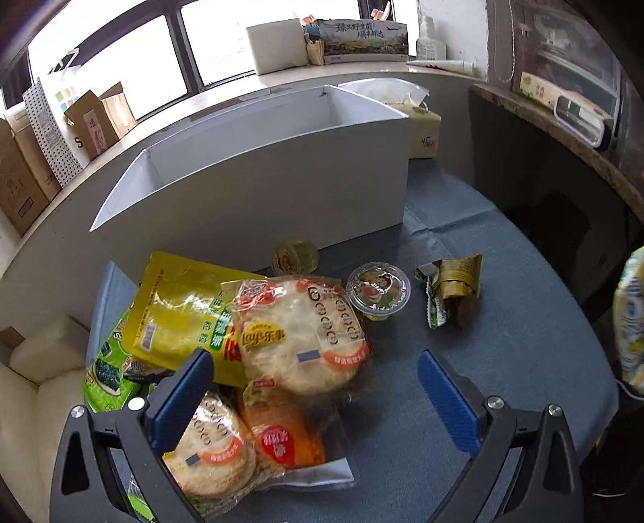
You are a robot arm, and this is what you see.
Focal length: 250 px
[INFO] pixel x=170, y=283 compared to pixel x=329, y=430, nearer: pixel x=329, y=430
[INFO] pixel x=403, y=446 z distance from camera: 0.132 m
[INFO] pixel x=385, y=255/pixel x=281, y=145 closer to camera: pixel x=281, y=145
[INFO] pixel x=175, y=367 depth value: 0.144 m
[INFO] pixel x=148, y=283 depth (from camera): 0.171 m
[INFO] est. distance pixel x=403, y=446 to pixel x=148, y=283: 0.230 m
[INFO] line length pixel x=385, y=255 to pixel x=175, y=367: 0.203 m
